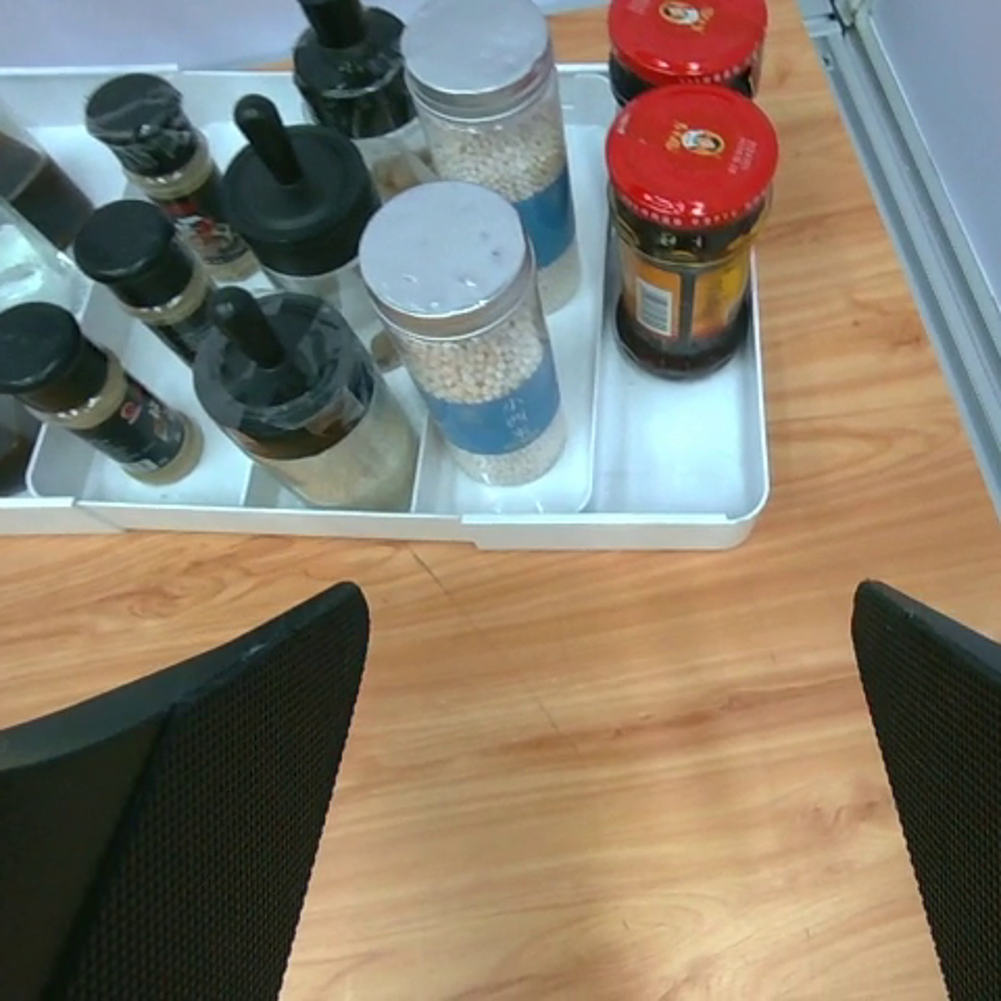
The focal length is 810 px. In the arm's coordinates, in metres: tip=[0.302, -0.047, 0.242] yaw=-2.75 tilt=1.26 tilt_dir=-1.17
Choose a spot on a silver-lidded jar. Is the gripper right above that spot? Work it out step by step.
Silver-lidded jar: at (447, 251)
Where the gripper would land: (632, 738)
Gap right in the picture ~ -0.057 m
Gap up in the picture ~ 0.138 m
Picture right, in the arm's axes = (cos(yaw), sin(yaw)) = (cos(-2.75), sin(-2.75)) = (-0.924, -0.382)
Picture up, in the arm's axes = (-sin(yaw), cos(yaw)) = (0.382, -0.924)
Move = gap right * picture right + gap up * picture up = -0.057 * (-0.924, -0.382) + 0.138 * (0.382, -0.924) = (0.105, -0.106) m
New position = tip + move = (0.302, -0.047) + (0.105, -0.106) = (0.407, -0.153) m
Length of the move = sqrt(0.105**2 + (-0.106)**2) = 0.149 m
Lined up (within 0.02 m)? 0.149 >= 0.02, so no
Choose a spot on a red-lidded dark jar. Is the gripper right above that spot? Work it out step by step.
Red-lidded dark jar: at (670, 42)
Where the gripper would land: (632, 738)
Gap right in the picture ~ 0.022 m
Gap up in the picture ~ 0.254 m
Picture right, in the arm's axes = (cos(yaw), sin(yaw)) = (cos(-2.75), sin(-2.75)) = (-0.924, -0.382)
Picture up, in the arm's axes = (-sin(yaw), cos(yaw)) = (0.382, -0.924)
Move = gap right * picture right + gap up * picture up = 0.022 * (-0.924, -0.382) + 0.254 * (0.382, -0.924) = (0.077, -0.243) m
New position = tip + move = (0.302, -0.047) + (0.077, -0.243) = (0.379, -0.290) m
Length of the move = sqrt(0.077**2 + (-0.243)**2) = 0.255 m
Lined up (within 0.02 m)? 0.255 >= 0.02, so no
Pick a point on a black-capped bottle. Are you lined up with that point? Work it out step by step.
Black-capped bottle: at (34, 355)
Where the gripper would land: (632, 738)
Gap right in the picture ~ -0.230 m
Gap up in the picture ~ 0.133 m
Picture right, in the arm's axes = (cos(yaw), sin(yaw)) = (cos(-2.75), sin(-2.75)) = (-0.924, -0.382)
Picture up, in the arm's axes = (-sin(yaw), cos(yaw)) = (0.382, -0.924)
Move = gap right * picture right + gap up * picture up = -0.230 * (-0.924, -0.382) + 0.133 * (0.382, -0.924) = (0.263, -0.035) m
New position = tip + move = (0.302, -0.047) + (0.263, -0.035) = (0.565, -0.082) m
Length of the move = sqrt(0.263**2 + (-0.035)**2) = 0.265 m
Lined up (within 0.02 m)? 0.265 >= 0.02, so no
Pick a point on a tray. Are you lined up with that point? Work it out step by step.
Tray: at (664, 464)
Where the gripper would land: (632, 738)
Gap right in the picture ~ 0.018 m
Gap up in the picture ~ 0.130 m
Picture right, in the arm's axes = (cos(yaw), sin(yaw)) = (cos(-2.75), sin(-2.75)) = (-0.924, -0.382)
Picture up, in the arm's axes = (-sin(yaw), cos(yaw)) = (0.382, -0.924)
Move = gap right * picture right + gap up * picture up = 0.018 * (-0.924, -0.382) + 0.130 * (0.382, -0.924) = (0.033, -0.127) m
New position = tip + move = (0.302, -0.047) + (0.033, -0.127) = (0.335, -0.174) m
Length of the move = sqrt(0.033**2 + (-0.127)**2) = 0.131 m
Lined up (within 0.02 m)? 0.131 >= 0.02, so no
